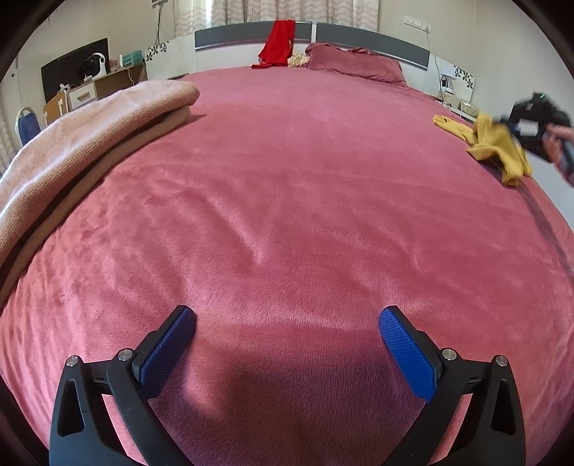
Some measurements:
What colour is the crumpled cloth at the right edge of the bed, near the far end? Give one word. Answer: Yellow
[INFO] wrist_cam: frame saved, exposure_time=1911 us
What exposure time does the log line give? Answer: 1911 us
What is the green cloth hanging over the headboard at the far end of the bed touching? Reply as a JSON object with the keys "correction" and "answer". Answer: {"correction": "The cloth hanging over the headboard is red, not green.", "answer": "It is touching the headboard."}
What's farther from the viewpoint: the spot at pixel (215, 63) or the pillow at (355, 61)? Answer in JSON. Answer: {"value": "spot at pixel (215, 63)"}
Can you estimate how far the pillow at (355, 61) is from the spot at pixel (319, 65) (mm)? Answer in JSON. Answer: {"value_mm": 251}
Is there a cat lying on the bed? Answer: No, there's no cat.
